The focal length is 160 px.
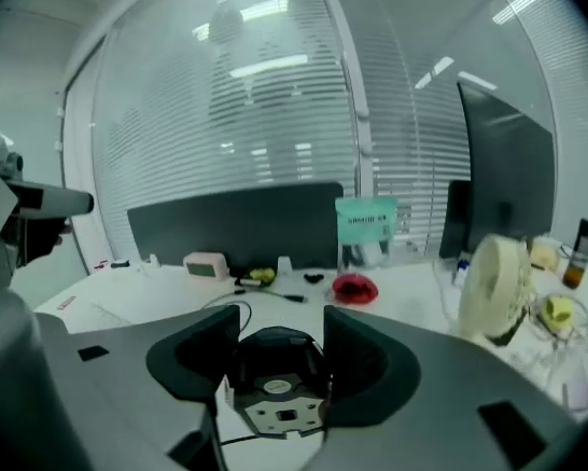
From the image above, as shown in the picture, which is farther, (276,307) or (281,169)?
(281,169)

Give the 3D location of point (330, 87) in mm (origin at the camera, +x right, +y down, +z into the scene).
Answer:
(112, -417, 362)

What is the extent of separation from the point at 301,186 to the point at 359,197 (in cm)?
15.0

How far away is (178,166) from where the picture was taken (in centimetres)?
47.6

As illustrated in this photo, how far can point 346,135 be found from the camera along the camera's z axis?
0.40m

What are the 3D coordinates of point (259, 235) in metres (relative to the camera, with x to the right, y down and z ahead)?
(-0.098, 0.001, 0.452)

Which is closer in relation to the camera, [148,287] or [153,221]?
[148,287]

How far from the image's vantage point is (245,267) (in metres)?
0.49

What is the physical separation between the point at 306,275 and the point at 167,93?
2.746 feet

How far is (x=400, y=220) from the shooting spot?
44.2 cm

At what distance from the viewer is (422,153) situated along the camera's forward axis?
38.0 cm

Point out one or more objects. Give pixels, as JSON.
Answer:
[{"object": "black computer mouse", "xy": [275, 378]}]

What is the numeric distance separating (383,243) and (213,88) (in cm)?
72.0

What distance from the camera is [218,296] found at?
394 millimetres

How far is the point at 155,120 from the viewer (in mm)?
425

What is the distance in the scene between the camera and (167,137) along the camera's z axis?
1.464 ft

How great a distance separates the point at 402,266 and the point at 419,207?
0.610 ft

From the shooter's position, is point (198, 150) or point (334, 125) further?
point (198, 150)
